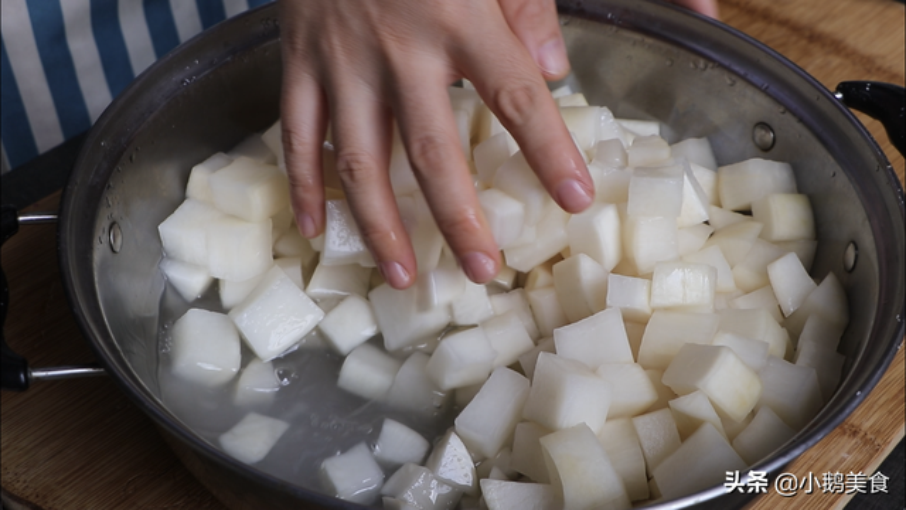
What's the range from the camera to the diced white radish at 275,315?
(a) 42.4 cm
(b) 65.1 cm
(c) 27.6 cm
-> a
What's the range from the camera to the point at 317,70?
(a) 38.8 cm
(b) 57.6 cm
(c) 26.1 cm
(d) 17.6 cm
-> a
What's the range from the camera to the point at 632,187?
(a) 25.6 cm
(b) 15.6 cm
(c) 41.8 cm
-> c
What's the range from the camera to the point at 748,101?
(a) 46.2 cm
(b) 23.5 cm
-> a
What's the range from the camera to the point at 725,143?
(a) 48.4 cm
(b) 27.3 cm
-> a
